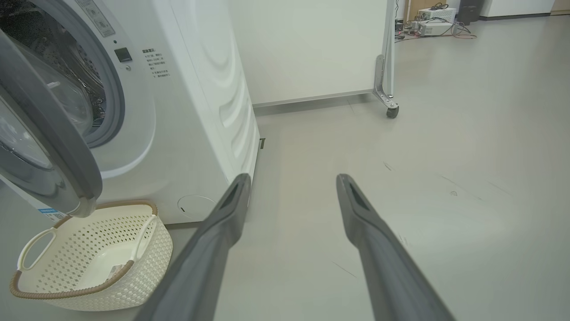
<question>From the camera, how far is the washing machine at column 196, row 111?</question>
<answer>0.412m</answer>
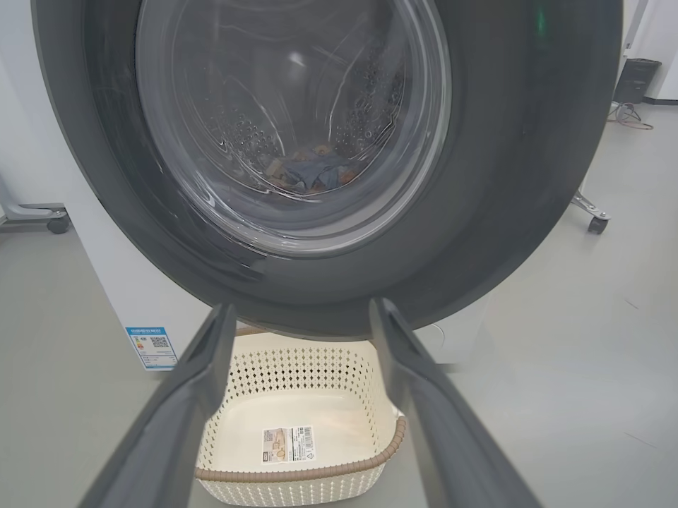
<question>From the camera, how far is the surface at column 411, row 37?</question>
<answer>0.334m</answer>
